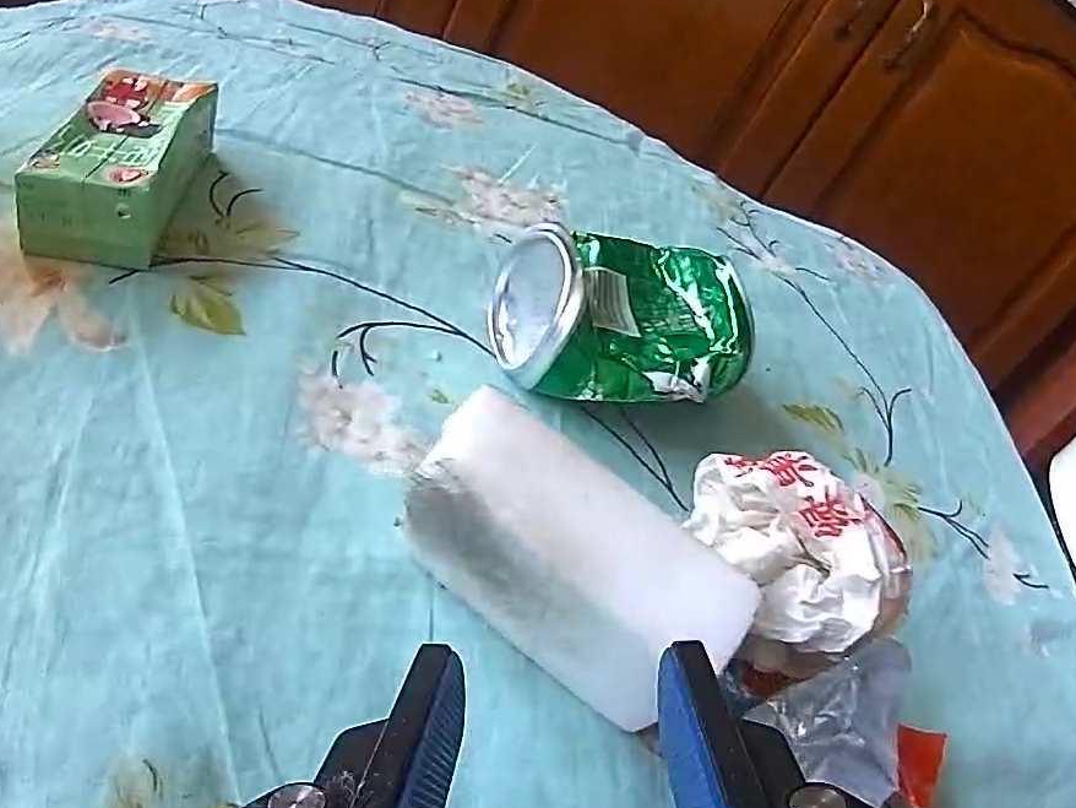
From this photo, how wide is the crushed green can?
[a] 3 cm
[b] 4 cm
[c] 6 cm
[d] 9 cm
d

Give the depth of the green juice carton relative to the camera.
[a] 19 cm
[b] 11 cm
a

